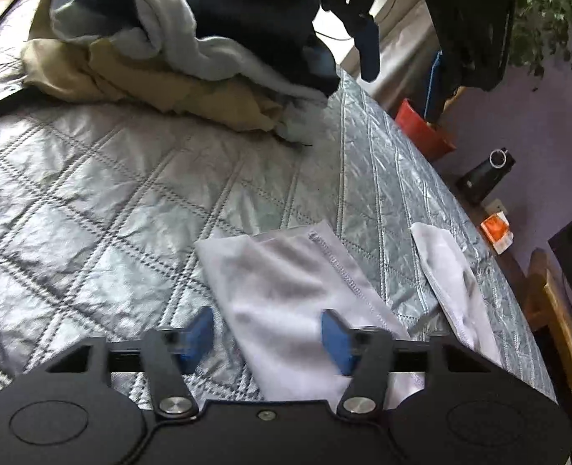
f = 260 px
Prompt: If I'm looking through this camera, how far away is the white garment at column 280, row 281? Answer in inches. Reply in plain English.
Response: It's roughly 6.9 inches from the lens.

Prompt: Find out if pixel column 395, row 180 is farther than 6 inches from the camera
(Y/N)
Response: Y

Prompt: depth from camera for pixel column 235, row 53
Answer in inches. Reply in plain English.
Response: Roughly 7.9 inches.

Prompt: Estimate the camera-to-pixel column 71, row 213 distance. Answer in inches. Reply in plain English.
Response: The depth is 5.0 inches.

